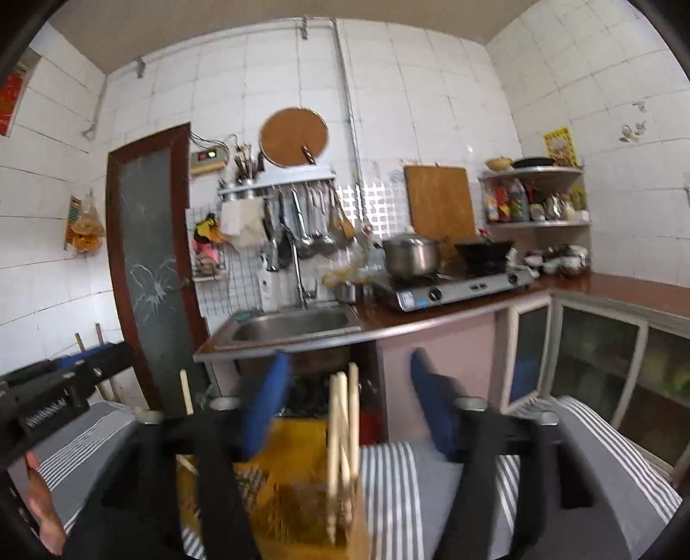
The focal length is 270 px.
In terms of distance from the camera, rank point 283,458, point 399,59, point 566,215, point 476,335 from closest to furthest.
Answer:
1. point 283,458
2. point 476,335
3. point 566,215
4. point 399,59

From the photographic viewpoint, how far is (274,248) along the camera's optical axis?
1013 mm

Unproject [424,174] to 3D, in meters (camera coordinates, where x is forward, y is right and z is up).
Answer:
(1.395, 0.452, 0.627)

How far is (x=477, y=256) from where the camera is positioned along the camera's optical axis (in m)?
1.119

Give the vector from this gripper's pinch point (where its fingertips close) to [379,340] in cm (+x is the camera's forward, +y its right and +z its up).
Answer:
(74.5, 11.2, -15.8)

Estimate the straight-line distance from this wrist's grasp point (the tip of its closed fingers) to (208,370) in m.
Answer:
0.818

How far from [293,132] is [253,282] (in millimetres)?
838

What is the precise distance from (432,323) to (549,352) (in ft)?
2.566

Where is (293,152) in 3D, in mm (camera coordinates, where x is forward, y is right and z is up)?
(1258, -274, 684)

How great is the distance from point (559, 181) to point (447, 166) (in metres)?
0.788

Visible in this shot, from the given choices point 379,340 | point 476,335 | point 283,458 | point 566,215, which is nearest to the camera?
point 283,458

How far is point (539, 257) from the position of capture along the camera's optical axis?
4.641 feet

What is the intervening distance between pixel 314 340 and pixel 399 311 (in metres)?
0.369

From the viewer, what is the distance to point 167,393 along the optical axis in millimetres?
1328

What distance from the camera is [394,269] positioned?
1092 millimetres

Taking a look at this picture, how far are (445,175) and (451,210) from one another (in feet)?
0.721

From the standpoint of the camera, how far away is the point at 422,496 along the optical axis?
0.722ft

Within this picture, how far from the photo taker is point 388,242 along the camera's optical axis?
1100 millimetres

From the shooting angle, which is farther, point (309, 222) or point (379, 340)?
point (309, 222)

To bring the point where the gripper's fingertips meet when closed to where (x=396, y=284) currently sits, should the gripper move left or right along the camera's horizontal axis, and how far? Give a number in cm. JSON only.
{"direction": "right", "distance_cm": 20.3}

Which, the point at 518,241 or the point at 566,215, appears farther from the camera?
the point at 518,241

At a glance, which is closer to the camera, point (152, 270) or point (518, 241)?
point (152, 270)

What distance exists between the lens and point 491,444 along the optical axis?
65mm

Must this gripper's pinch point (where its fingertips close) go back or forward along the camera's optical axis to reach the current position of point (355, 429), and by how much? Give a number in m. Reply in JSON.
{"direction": "forward", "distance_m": 0.024}

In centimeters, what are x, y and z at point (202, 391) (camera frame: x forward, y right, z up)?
(135.7, -87.5, -66.3)

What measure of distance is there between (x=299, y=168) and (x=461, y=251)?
908mm

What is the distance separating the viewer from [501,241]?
40.95 inches
